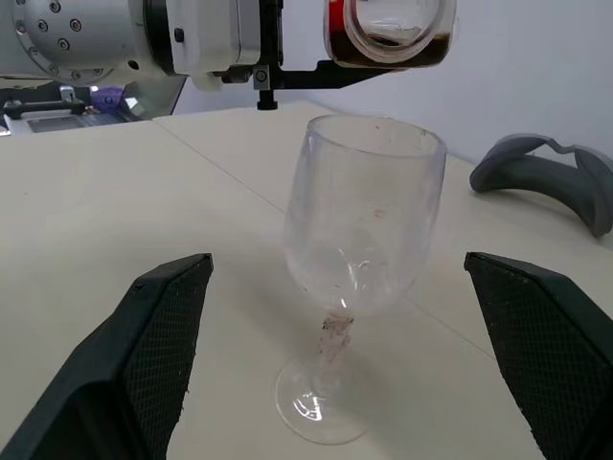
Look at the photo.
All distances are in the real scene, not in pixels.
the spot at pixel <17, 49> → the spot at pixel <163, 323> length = 20 cm
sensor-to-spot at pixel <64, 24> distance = 19 cm
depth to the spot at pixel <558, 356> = 7 cm
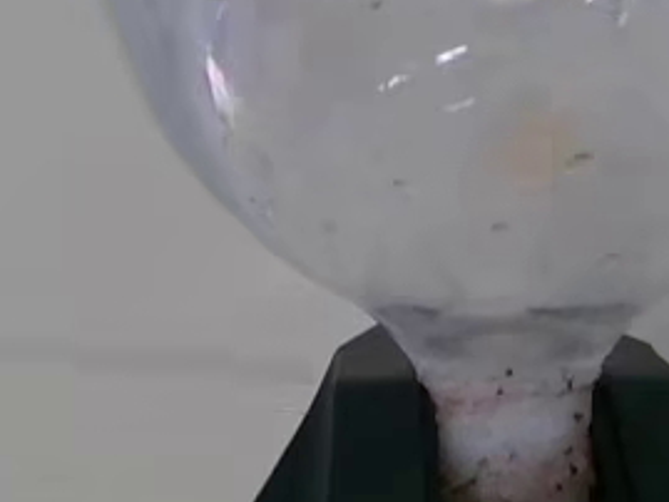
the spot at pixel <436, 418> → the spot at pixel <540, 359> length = 1 cm
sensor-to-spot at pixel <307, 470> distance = 7 cm
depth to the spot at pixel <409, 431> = 7 cm
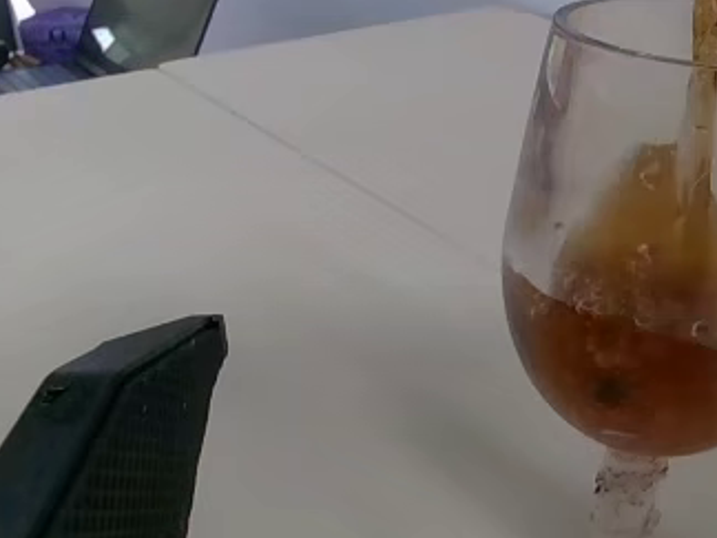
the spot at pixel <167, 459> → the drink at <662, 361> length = 10 cm
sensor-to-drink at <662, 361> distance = 15 cm
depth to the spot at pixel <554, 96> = 16 cm
